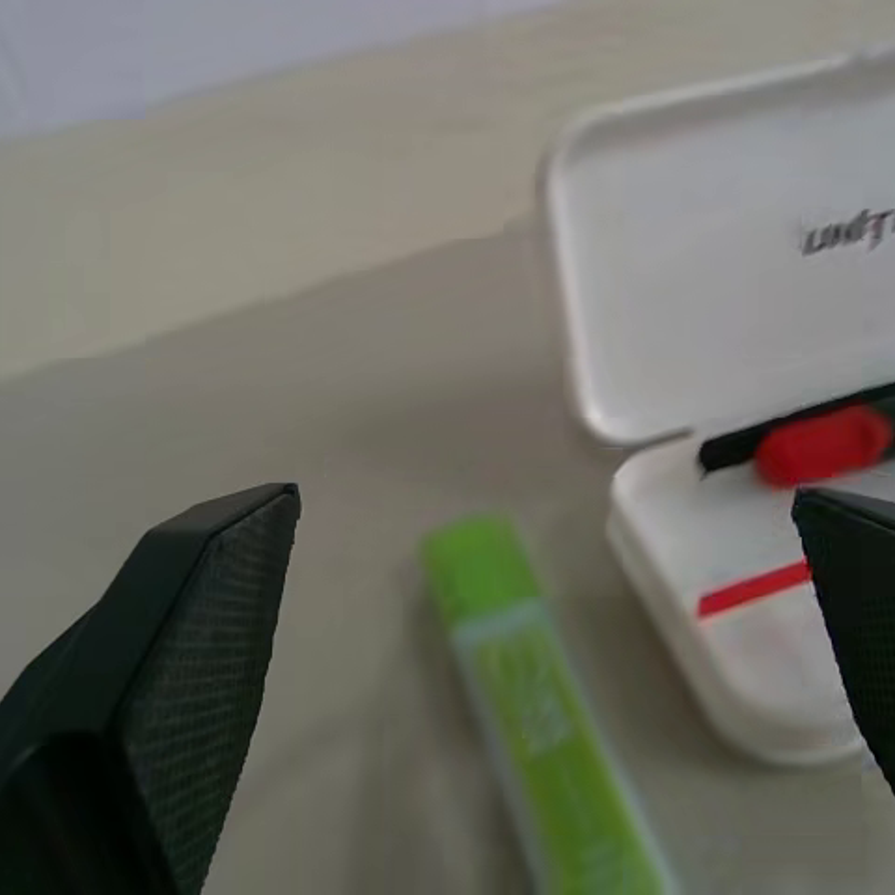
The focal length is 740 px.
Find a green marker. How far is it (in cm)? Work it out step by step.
Position in the image: (541, 716)
Endpoints: (488, 743), (583, 700)
Size in the image = √((583 - 488)² + (743 - 700)²) = 104 px
Actual size ≈ 2.1 cm
Distance = focal length × actual size / size in the image = 740 × 2.1 / 104 = 14.9 cm
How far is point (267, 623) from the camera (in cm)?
8.8
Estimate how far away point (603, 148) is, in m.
0.186
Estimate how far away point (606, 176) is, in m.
0.189
